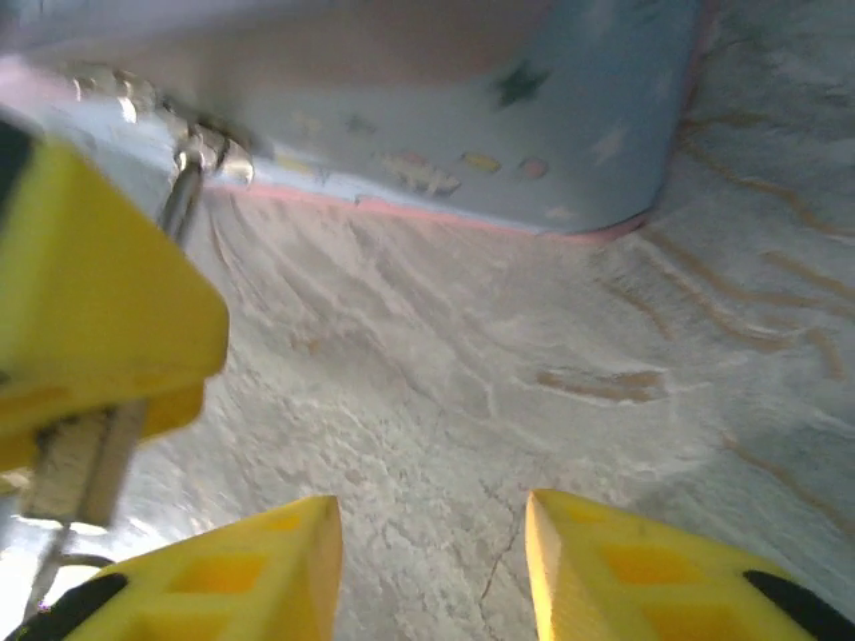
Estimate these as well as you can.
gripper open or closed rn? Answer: It's open, with a clear gap between the two yellow fingertips.
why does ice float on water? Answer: Ice is less dense than liquid water because its molecules sit in a more open structure when frozen.
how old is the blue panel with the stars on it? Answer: Can't tell its age from a photo.
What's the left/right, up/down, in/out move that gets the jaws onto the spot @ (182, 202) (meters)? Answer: 0.059 to the left, 0.045 up and 0.052 forward
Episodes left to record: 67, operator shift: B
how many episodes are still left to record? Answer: There are 67 episodes left to record.
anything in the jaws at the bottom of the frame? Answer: No, there's nothing between the jaws, just the stone-look surface showing behind them.
